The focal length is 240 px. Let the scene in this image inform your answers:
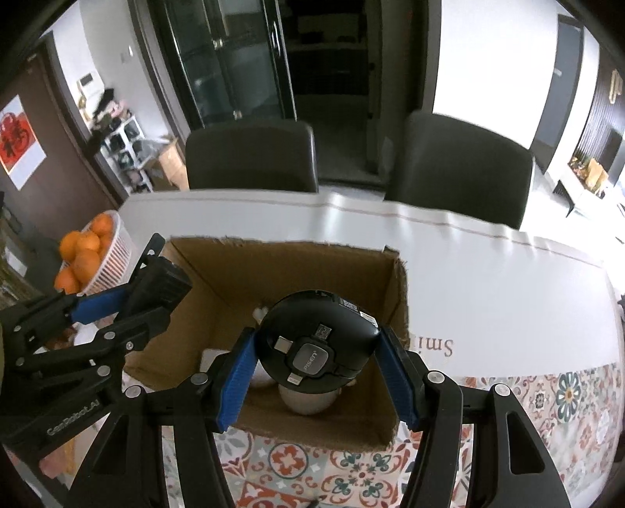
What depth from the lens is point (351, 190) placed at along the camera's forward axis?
155.1 cm

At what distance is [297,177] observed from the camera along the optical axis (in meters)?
0.480

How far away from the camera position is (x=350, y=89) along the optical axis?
90.04 inches

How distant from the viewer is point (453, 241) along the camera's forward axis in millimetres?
371

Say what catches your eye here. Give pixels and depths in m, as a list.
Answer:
- floral patterned tile-print mat [297,461]: 0.225 m

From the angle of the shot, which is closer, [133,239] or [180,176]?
[133,239]

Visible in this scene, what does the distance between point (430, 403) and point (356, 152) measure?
1947 millimetres

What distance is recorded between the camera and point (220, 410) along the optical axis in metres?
0.063

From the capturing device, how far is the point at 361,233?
15.65 inches

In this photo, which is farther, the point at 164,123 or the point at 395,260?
the point at 164,123

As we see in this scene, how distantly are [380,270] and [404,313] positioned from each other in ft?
0.177

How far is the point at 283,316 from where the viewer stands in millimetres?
107

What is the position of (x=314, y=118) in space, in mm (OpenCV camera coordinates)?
(-15, -1567, 2160)

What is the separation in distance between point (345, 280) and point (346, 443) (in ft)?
0.493

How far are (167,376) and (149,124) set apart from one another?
5.997 feet

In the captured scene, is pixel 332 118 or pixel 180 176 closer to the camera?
pixel 180 176

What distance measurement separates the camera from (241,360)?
9.1cm

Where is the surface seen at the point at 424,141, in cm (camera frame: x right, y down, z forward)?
(25.8, -30.5, 47.6)
